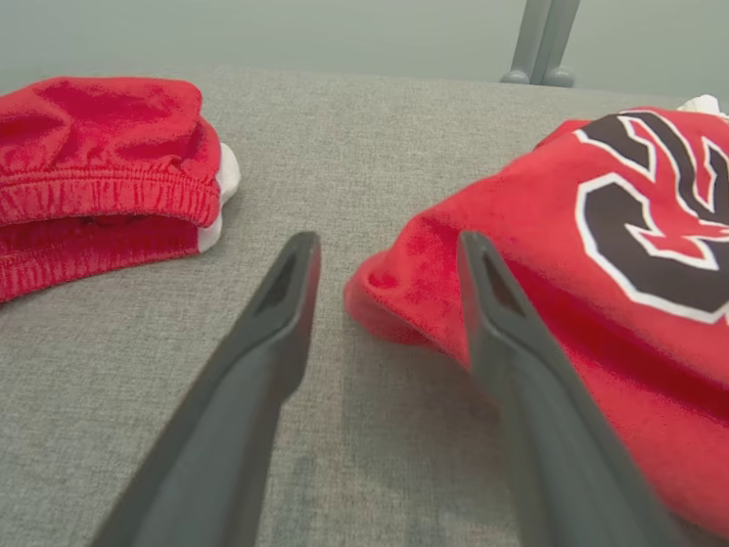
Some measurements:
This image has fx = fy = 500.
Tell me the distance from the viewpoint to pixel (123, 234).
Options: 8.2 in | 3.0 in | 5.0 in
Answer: 8.2 in
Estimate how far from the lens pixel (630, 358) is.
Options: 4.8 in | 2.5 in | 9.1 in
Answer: 4.8 in
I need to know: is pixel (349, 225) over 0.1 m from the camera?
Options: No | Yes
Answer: Yes
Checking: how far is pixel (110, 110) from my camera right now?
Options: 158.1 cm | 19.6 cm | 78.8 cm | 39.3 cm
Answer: 19.6 cm
